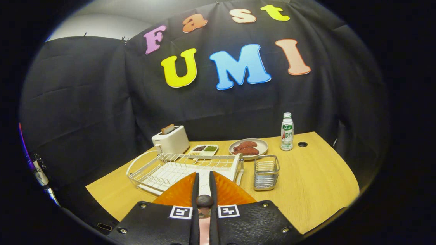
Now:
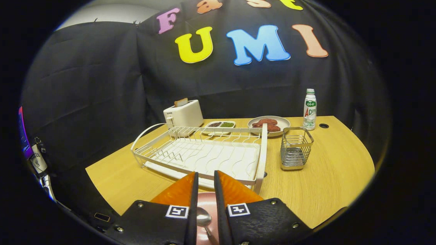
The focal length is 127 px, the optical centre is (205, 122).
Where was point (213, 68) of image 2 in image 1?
[197, 92]
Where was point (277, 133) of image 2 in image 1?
[253, 157]
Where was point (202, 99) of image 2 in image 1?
[188, 123]
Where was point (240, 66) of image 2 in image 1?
[222, 90]
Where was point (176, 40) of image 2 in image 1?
[162, 63]
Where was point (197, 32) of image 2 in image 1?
[181, 54]
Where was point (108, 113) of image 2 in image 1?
[101, 135]
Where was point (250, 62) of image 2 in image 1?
[232, 86]
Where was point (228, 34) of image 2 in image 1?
[211, 57]
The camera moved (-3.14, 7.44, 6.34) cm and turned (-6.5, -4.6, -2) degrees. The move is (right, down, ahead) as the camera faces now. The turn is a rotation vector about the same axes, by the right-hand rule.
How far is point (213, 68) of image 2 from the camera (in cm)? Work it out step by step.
Same point in image 1: (197, 92)
Lens distortion: too large to triangulate
Depth ≈ 74.0 cm
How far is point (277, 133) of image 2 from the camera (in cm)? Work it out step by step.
Same point in image 1: (253, 157)
Lens distortion: too large to triangulate
Depth ≈ 45.6 cm
